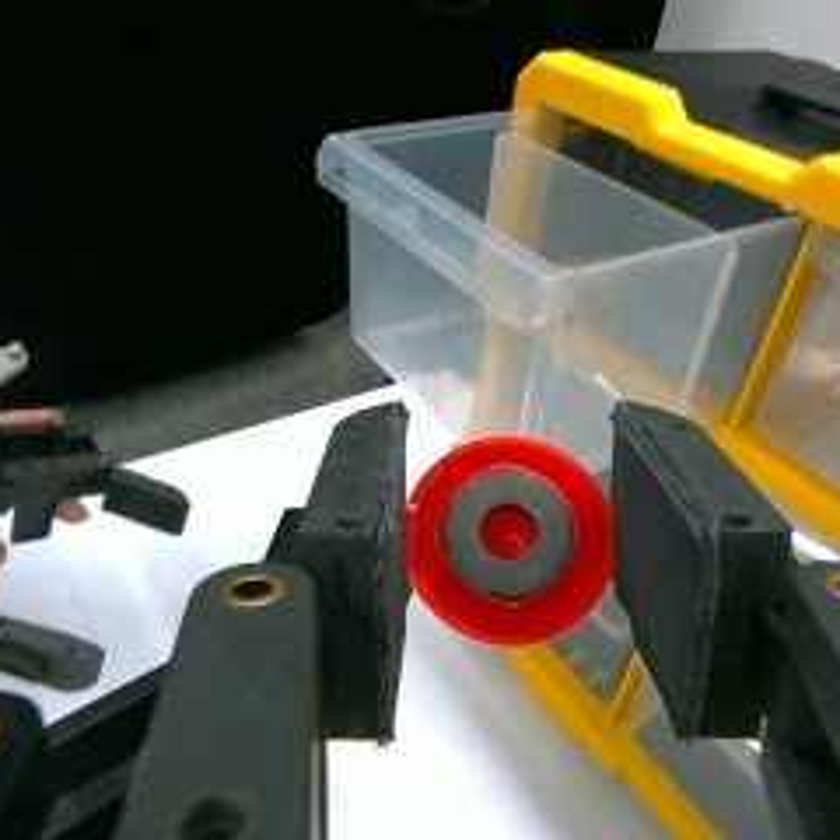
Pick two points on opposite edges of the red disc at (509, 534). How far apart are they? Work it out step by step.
Actual size ≈ 2.9 cm
Edges: (509, 439), (509, 642)
Apparent size = 642 − 439 = 203 px
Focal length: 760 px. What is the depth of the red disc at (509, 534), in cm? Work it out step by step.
Distance = focal length × actual size ÷ apparent size = 760 × 2.9 ÷ 203 = 10.9 cm
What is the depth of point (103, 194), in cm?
128.9
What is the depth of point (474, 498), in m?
0.11
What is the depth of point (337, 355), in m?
1.84
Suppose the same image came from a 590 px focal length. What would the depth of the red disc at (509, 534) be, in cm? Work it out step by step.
Distance = focal length × actual size ÷ apparent size = 590 × 2.9 ÷ 203 = 8.4 cm
